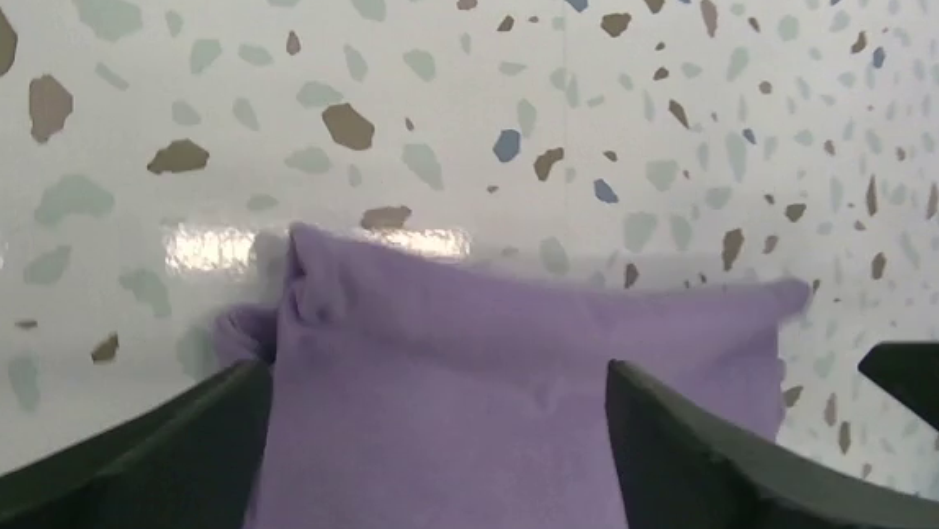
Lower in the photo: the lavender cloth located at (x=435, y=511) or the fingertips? the lavender cloth located at (x=435, y=511)
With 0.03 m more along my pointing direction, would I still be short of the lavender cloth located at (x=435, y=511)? no
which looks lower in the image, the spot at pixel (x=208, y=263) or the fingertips the fingertips
